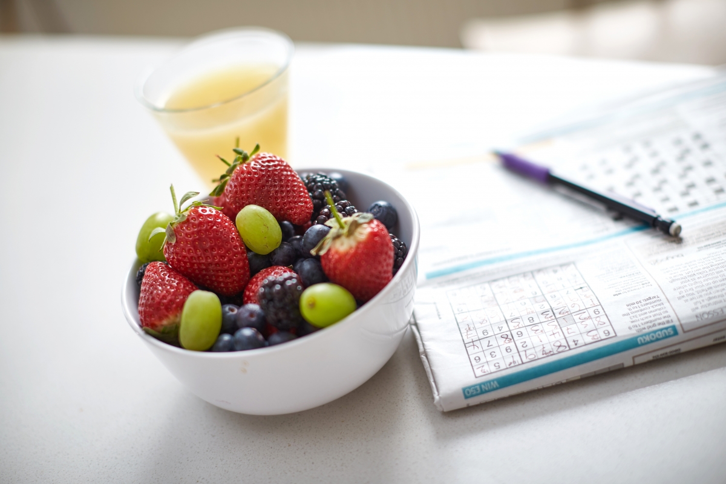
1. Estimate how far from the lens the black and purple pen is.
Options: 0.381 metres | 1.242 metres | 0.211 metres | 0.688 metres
0.381 metres
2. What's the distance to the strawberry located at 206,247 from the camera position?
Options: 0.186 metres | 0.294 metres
0.294 metres
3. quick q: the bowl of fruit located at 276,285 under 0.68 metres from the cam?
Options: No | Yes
Yes
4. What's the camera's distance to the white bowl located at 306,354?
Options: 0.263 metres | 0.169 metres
0.263 metres
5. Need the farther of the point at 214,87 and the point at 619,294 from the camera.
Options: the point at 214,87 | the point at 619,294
the point at 214,87
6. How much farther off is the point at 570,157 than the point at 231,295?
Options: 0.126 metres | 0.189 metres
0.126 metres
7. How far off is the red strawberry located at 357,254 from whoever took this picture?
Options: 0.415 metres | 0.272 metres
0.272 metres
